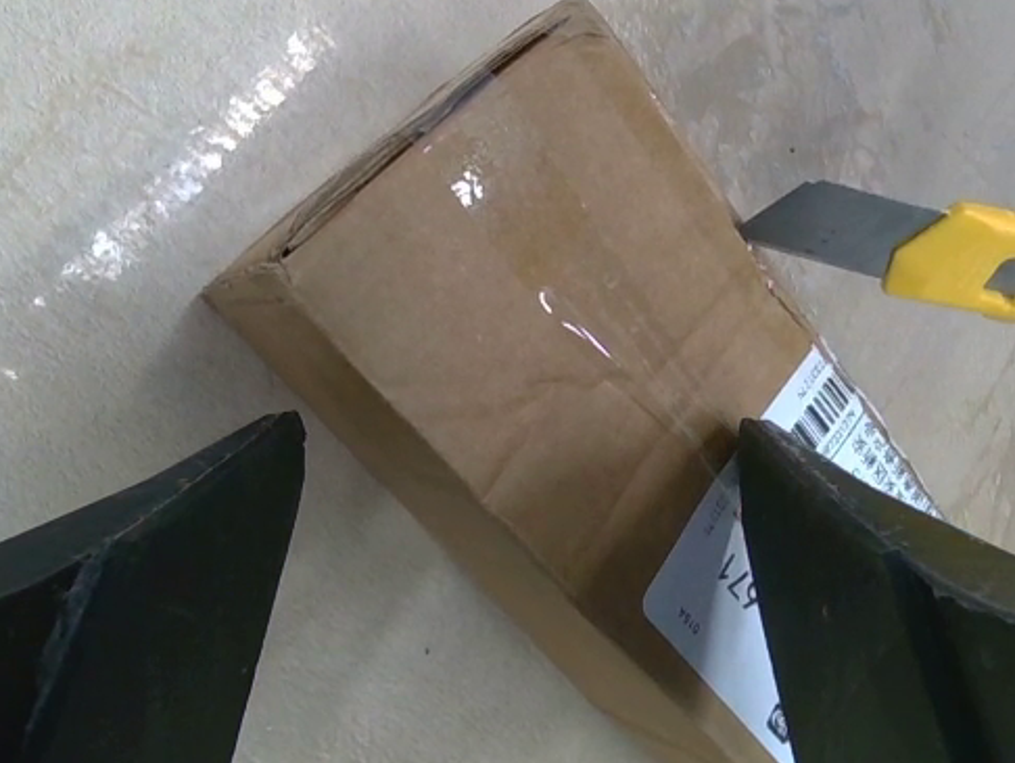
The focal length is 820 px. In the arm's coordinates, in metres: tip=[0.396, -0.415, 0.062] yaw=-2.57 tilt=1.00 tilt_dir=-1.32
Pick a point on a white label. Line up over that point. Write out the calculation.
White label: pixel (702, 592)
Where the gripper would land: (515, 435)
Error right in the image ≈ 0.027 m
Error up in the image ≈ -0.026 m
Image right, in the arm's axes = (cos(yaw), sin(yaw)) = (cos(-2.57), sin(-2.57)) = (-0.841, -0.541)
Image up, in the arm's axes = (-sin(yaw), cos(yaw)) = (0.541, -0.841)
Move = error right · image right + error up · image up = 0.027 · (-0.841, -0.541) + (-0.026) · (0.541, -0.841) = (-0.037, 0.007) m
New position = tip + move = (0.396, -0.415) + (-0.037, 0.007) = (0.359, -0.408) m
Distance to move = √((-0.037)² + 0.007²) = 0.038 m
Lined up before the move (within 0.02 m)? 0.038 ≥ 0.02, so no
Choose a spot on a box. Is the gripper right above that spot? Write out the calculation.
Box: pixel (521, 306)
Where the gripper would land: (515, 435)
Error right in the image ≈ -0.009 m
Error up in the image ≈ 0.023 m
Image right, in the arm's axes = (cos(yaw), sin(yaw)) = (cos(-2.57), sin(-2.57)) = (-0.841, -0.541)
Image up, in the arm's axes = (-sin(yaw), cos(yaw)) = (0.541, -0.841)
Move = error right · image right + error up · image up = -0.009 · (-0.841, -0.541) + 0.023 · (0.541, -0.841) = (0.020, -0.014) m
New position = tip + move = (0.396, -0.415) + (0.020, -0.014) = (0.416, -0.429) m
Distance to move = √(0.020² + (-0.014)²) = 0.024 m
Lined up (within 0.02 m)? 0.024 ≥ 0.02, so no
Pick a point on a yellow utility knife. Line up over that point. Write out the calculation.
Yellow utility knife: pixel (1003, 264)
Where the gripper would land: (515, 435)
Error right in the image ≈ 0.080 m
Error up in the image ≈ 0.032 m
Image right, in the arm's axes = (cos(yaw), sin(yaw)) = (cos(-2.57), sin(-2.57)) = (-0.841, -0.541)
Image up, in the arm's axes = (-sin(yaw), cos(yaw)) = (0.541, -0.841)
Move = error right · image right + error up · image up = 0.080 · (-0.841, -0.541) + 0.032 · (0.541, -0.841) = (-0.050, -0.070) m
New position = tip + move = (0.396, -0.415) + (-0.050, -0.070) = (0.346, -0.485) m
Distance to move = √((-0.050)² + (-0.070)²) = 0.086 m
Lined up before the move (within 0.02 m)? 0.086 ≥ 0.02, so no
